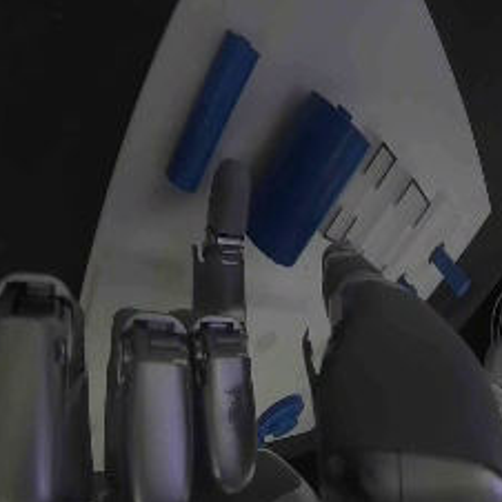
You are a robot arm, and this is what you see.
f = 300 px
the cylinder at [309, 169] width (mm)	33
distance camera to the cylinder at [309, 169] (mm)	118
